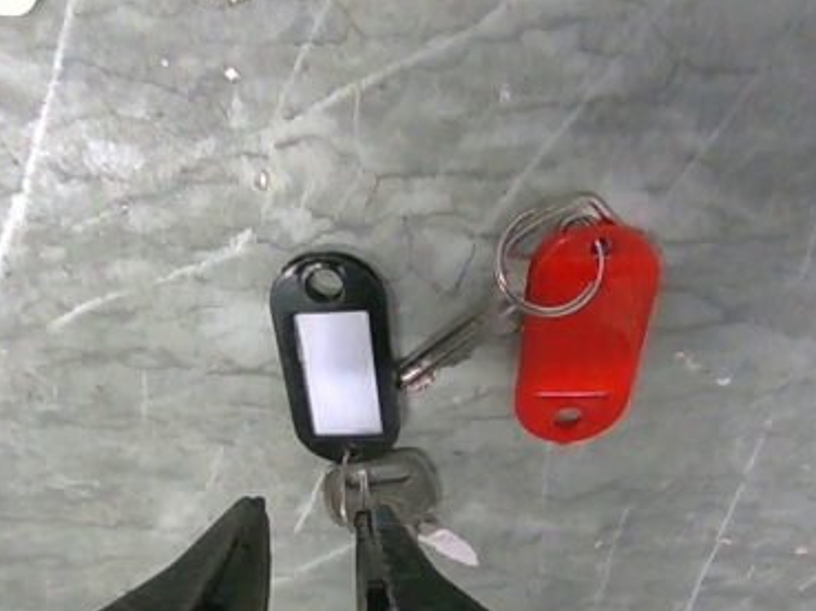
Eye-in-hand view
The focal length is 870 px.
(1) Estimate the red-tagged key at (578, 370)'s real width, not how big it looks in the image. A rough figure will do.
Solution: 23 mm.
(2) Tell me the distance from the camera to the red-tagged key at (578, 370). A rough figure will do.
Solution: 164 mm.
